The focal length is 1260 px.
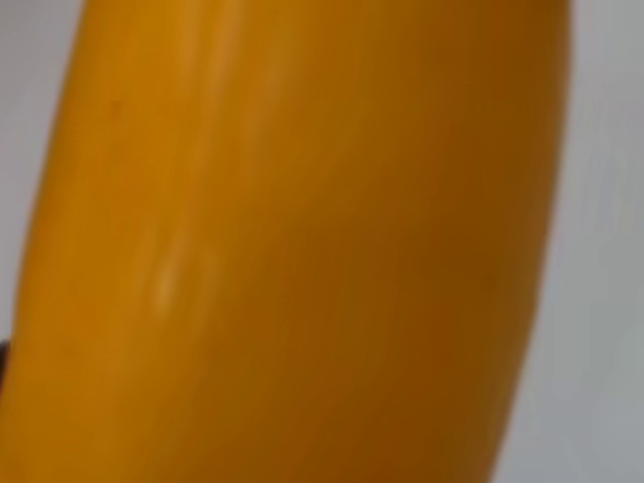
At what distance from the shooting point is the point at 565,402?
1.084 ft

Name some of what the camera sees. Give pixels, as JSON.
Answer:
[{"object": "close banana", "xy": [289, 314]}]

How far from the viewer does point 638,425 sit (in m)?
0.32

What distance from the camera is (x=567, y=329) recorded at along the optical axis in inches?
13.61

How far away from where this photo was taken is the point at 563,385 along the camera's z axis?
0.33 metres

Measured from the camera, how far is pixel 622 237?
0.36m

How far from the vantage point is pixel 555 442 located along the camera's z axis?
32.5 cm
